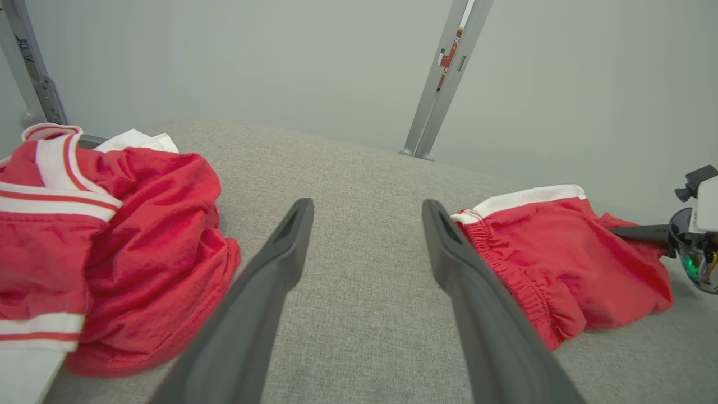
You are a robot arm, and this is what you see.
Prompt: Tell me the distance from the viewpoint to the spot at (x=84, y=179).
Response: Looks like 17.1 centimeters.

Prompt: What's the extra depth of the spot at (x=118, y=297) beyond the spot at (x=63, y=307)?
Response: Around 2.2 centimeters, I think.

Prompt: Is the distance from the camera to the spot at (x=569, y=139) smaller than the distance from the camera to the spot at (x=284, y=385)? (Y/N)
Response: N

